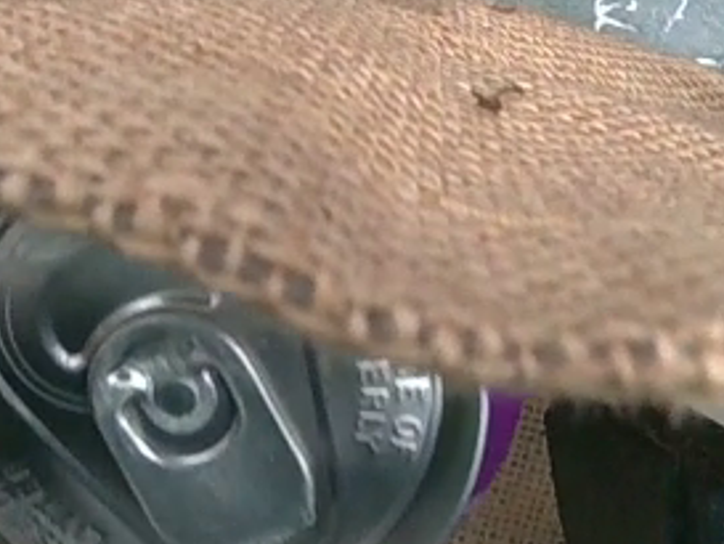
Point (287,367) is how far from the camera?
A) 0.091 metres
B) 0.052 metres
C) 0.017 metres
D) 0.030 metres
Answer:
A
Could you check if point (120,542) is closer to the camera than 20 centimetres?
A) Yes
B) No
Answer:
A
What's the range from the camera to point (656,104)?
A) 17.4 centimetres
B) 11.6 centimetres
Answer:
A
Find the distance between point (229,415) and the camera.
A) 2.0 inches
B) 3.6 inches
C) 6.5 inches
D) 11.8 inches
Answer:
B
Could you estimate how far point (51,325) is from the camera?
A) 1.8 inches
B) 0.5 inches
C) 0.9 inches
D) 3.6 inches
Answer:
D
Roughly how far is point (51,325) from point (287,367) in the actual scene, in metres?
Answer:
0.021 metres
